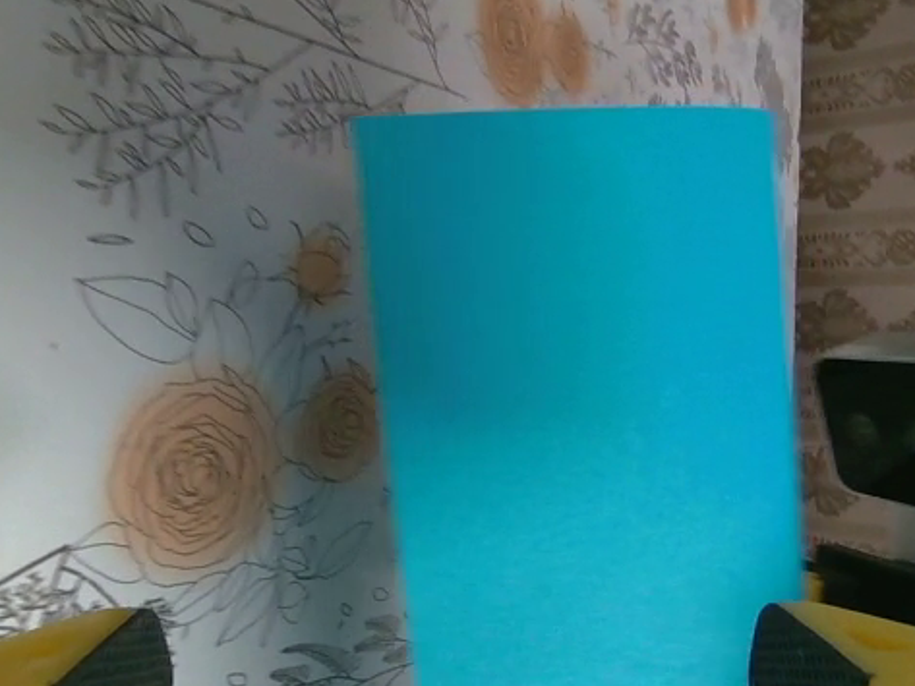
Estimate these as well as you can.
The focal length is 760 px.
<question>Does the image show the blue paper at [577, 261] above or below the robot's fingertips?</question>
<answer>above</answer>
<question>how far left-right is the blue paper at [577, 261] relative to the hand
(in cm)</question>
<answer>right 2 centimetres</answer>
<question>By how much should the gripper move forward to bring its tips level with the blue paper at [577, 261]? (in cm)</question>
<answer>5 centimetres</answer>
